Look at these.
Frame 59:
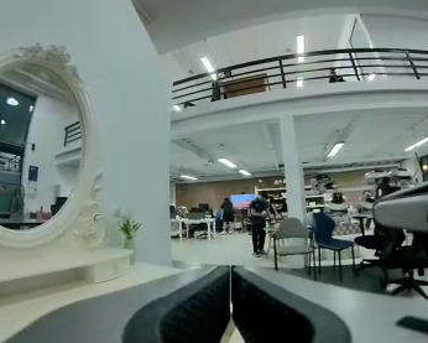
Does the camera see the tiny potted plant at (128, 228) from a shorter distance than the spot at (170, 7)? yes
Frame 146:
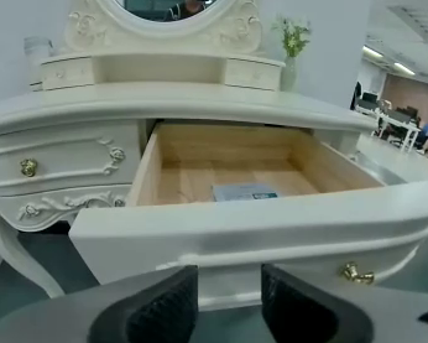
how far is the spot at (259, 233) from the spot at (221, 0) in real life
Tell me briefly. 69.3 centimeters or so.
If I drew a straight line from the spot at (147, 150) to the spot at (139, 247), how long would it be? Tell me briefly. About 15.0 centimeters.
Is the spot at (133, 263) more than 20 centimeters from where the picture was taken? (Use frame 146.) no
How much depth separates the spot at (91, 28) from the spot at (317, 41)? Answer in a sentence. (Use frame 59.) The gap is 314.5 centimeters.
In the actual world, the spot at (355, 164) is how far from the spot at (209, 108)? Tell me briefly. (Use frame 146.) 24.2 centimeters
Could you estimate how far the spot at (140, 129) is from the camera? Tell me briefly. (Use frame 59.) Maybe 105.0 centimeters.
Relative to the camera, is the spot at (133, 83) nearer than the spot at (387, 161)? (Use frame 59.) yes
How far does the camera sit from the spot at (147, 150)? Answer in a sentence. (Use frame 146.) That's 23.3 centimeters.
